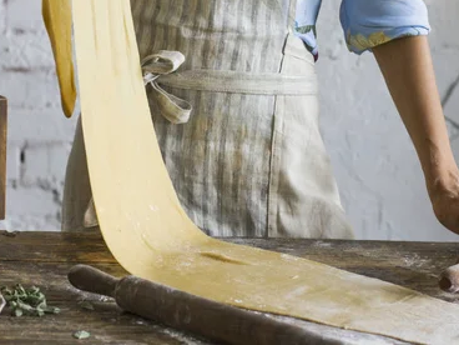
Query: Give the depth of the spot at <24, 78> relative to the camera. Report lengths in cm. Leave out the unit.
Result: 325.2
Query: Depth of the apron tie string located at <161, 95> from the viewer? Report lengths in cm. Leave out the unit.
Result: 240.1
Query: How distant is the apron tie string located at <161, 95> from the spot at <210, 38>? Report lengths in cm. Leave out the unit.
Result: 12.0
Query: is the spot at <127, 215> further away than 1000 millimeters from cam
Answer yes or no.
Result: yes
